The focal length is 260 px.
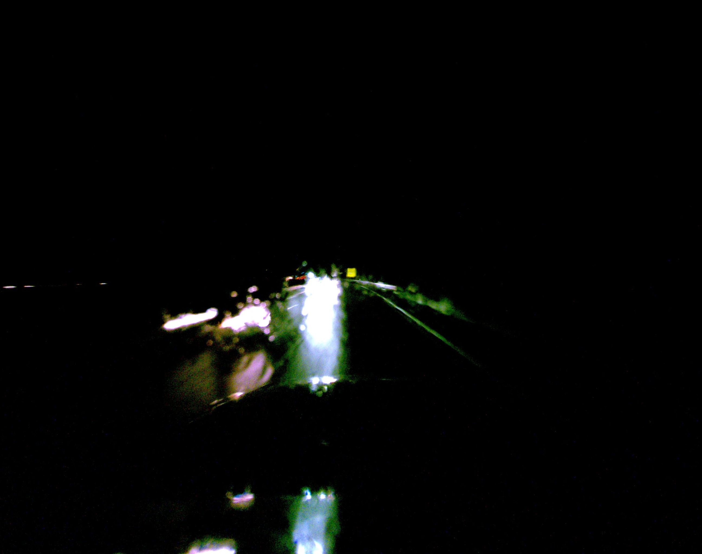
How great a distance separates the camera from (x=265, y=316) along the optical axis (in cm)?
717

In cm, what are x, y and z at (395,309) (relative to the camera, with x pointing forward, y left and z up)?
(1228, -183, -157)

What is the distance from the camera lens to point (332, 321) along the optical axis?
31.2ft

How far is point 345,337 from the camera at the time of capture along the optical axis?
21.9ft

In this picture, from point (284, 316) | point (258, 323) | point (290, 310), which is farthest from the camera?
point (290, 310)

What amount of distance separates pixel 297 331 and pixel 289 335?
1.85ft

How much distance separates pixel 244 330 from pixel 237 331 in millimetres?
175

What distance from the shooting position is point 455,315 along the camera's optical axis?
26.2ft

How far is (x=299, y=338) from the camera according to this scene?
21.9ft

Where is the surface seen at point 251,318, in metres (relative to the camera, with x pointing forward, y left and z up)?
(7.05, 2.81, -1.14)

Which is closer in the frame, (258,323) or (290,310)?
(258,323)

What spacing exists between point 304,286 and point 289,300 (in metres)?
69.4

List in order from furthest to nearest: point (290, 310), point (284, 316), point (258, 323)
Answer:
point (290, 310), point (284, 316), point (258, 323)

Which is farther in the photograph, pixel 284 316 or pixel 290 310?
pixel 290 310

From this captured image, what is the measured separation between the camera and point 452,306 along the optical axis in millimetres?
8309

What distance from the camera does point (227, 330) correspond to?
22.4 ft

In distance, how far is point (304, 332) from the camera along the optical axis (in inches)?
288

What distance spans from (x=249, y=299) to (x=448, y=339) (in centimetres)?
541

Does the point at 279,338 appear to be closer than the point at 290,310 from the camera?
Yes

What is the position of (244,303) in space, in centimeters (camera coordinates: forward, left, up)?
(728, 309, -76)

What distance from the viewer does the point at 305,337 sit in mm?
7028

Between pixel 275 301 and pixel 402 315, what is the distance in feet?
16.6

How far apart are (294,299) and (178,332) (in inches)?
153
